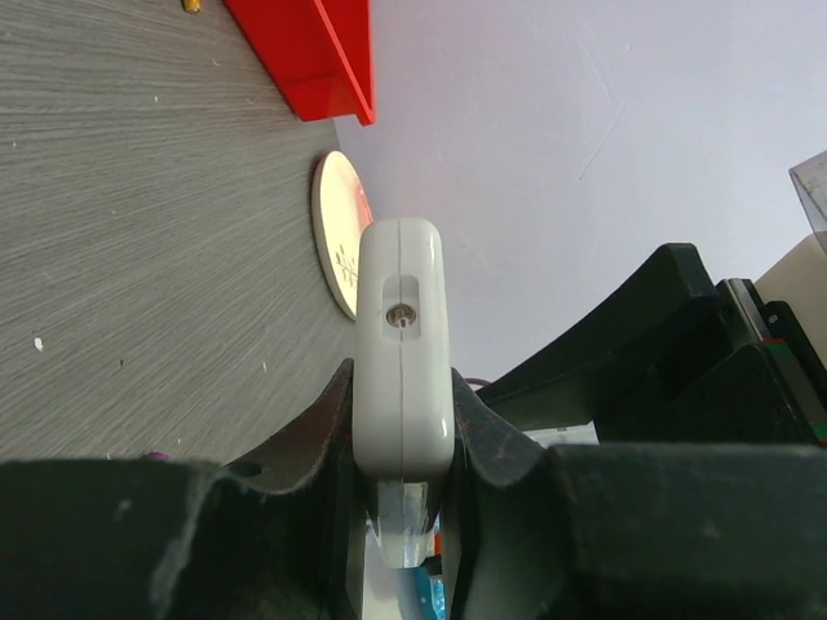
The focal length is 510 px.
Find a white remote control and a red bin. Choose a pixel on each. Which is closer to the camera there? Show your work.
White remote control: at (406, 348), depth ≈ 8.4 cm
Red bin: at (312, 58), depth ≈ 44.2 cm
Compare the depths: 8.4 < 44.2
Closer: white remote control
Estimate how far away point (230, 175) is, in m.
0.38
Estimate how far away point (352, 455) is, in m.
0.09
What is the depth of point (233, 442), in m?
0.33
